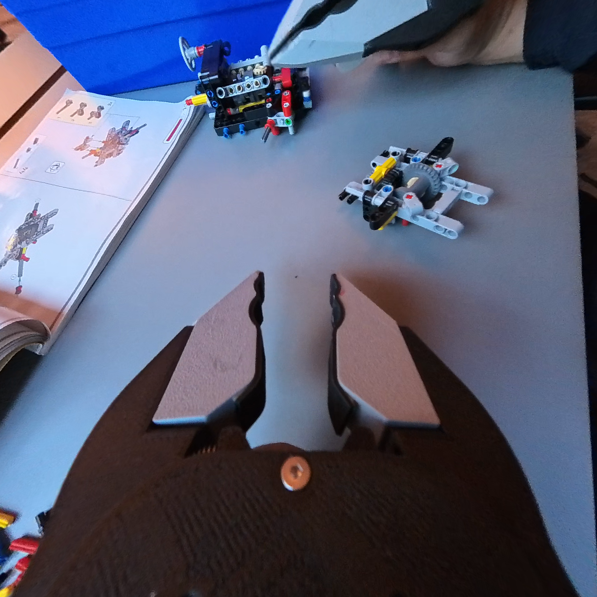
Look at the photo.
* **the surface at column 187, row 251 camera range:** 20 cm
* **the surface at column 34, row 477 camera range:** 15 cm
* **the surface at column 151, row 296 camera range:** 19 cm
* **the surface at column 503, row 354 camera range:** 14 cm
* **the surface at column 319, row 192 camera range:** 21 cm
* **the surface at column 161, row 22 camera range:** 24 cm
